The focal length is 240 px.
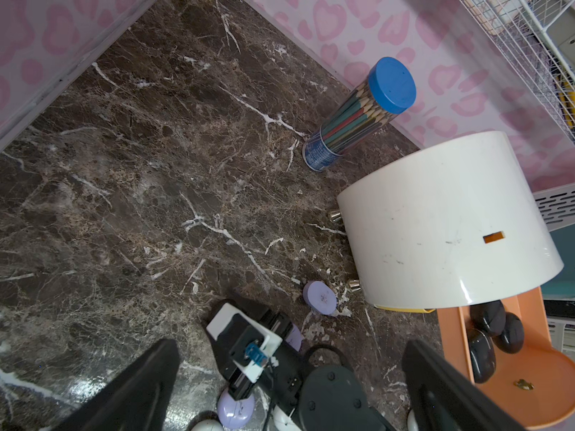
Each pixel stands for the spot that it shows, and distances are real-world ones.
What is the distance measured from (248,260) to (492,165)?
1.111ft

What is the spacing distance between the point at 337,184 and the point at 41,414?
506 millimetres

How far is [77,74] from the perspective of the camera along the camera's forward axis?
0.352 metres

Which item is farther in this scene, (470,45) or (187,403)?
(470,45)

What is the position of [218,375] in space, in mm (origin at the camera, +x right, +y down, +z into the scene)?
(-96, 209, 339)

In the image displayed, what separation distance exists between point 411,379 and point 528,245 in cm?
26.1

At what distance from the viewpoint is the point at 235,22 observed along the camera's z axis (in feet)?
1.564

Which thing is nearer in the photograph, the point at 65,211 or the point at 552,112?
the point at 65,211

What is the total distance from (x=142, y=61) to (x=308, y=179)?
12.95 inches

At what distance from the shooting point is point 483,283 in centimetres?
24.6

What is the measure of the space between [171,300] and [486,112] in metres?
0.687

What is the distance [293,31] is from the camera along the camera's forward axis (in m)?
0.523

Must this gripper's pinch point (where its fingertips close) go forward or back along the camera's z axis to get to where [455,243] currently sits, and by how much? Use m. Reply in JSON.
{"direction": "forward", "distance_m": 0.162}

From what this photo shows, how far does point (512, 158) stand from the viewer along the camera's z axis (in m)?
0.283

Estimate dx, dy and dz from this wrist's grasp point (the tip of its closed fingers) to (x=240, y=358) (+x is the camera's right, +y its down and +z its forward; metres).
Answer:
(-0.053, 0.099, 0.174)

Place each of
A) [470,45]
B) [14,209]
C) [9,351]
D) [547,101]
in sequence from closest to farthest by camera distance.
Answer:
1. [9,351]
2. [14,209]
3. [547,101]
4. [470,45]

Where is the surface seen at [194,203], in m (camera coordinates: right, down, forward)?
(-0.143, -0.017, 0.375)

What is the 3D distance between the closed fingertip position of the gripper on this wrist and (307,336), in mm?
336

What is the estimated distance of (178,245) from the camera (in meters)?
0.354

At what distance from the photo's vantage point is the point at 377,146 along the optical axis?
0.560 metres

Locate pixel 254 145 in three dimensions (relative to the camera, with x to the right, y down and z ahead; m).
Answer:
(-0.059, -0.118, 0.436)

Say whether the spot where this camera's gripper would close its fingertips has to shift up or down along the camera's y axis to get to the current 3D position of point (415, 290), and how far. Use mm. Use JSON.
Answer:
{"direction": "down", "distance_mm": 32}

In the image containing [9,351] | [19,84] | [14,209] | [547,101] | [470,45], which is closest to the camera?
[9,351]

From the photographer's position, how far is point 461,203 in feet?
0.852

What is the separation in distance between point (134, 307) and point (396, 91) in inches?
16.66

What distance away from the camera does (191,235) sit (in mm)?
364

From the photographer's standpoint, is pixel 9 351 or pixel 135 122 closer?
pixel 9 351
